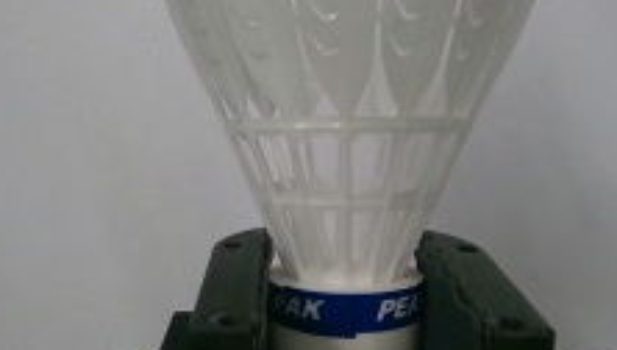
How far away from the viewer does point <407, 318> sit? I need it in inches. 3.2
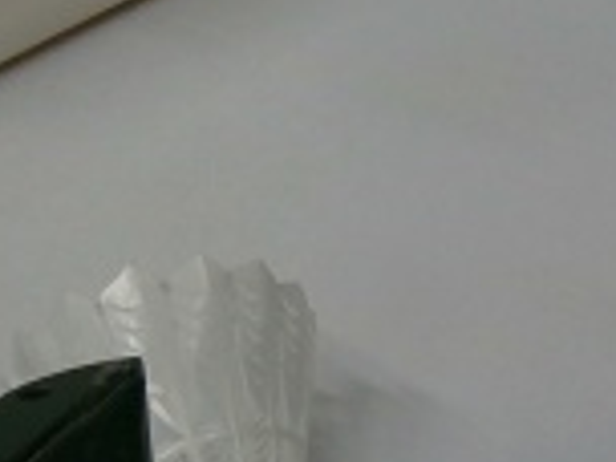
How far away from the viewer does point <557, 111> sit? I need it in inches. 11.2
